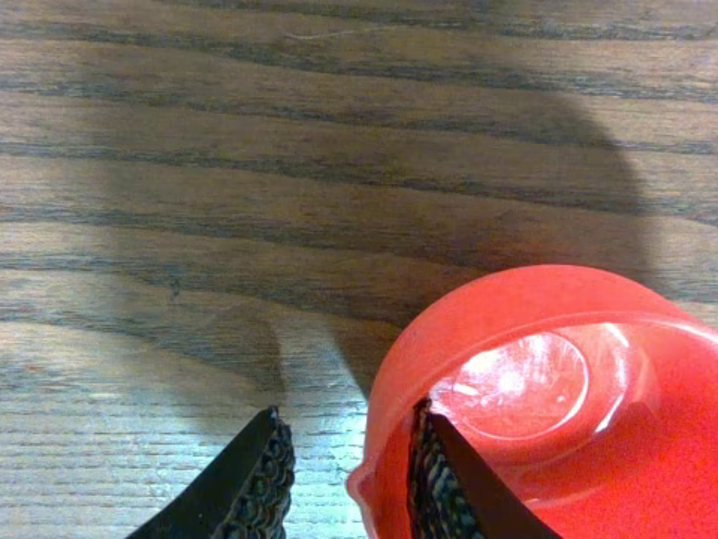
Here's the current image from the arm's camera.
[INFO] d(the surface at (667, 228), the surface at (626, 484)): 0.053 m
[INFO] the surface at (439, 268) depth value: 0.098 m
[INFO] depth to the surface at (667, 228): 0.098 m
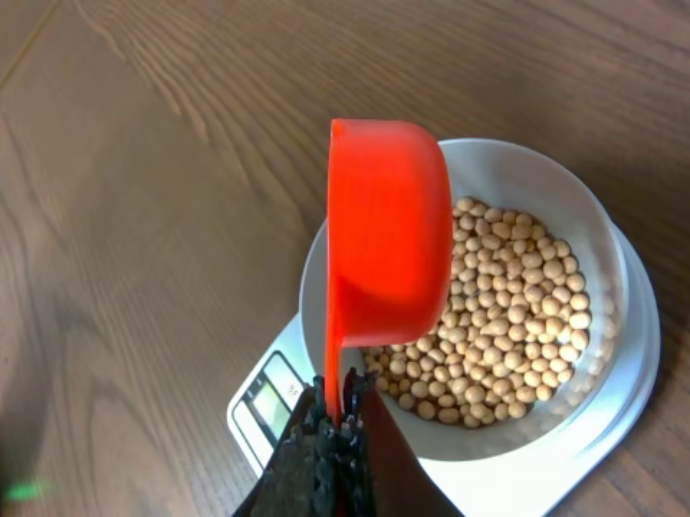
[INFO] d(the surface at (53, 414), the surface at (367, 411)): 0.429 m
[INFO] the surface at (585, 296) depth value: 0.181 m
[INFO] depth to the surface at (272, 84): 0.381 m
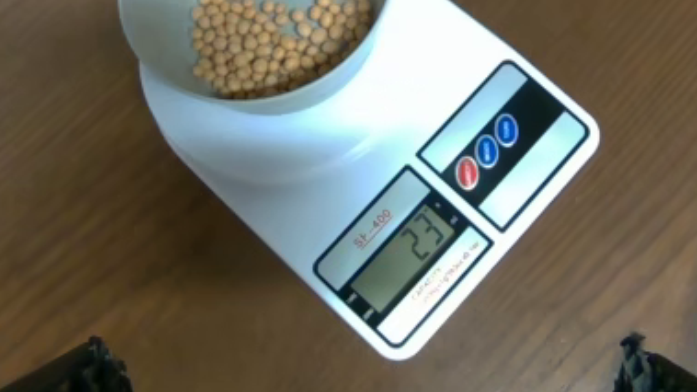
[INFO] d(the surface at (477, 310), the surface at (611, 107)): 0.125 m
[INFO] the surface at (559, 313) depth value: 0.282 m
[INFO] depth to the surface at (32, 317): 0.318 m
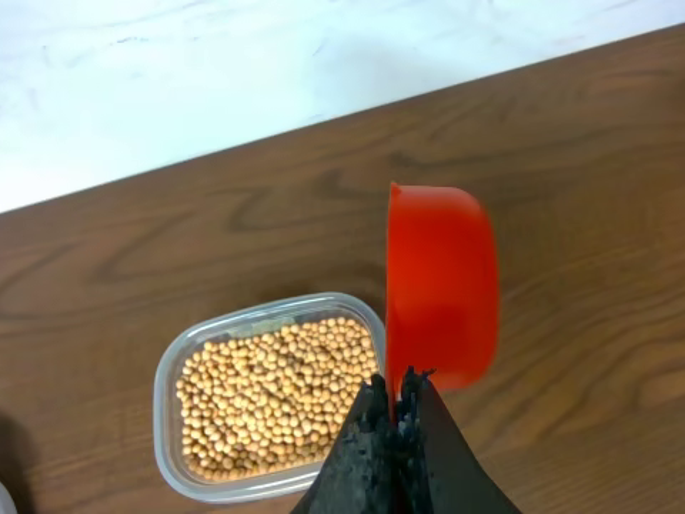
[INFO] d(the surface at (311, 279), the surface at (104, 167)): 0.245 m
[INFO] the surface at (163, 364) depth value: 0.327 m
[INFO] depth to the surface at (538, 87): 0.473 m
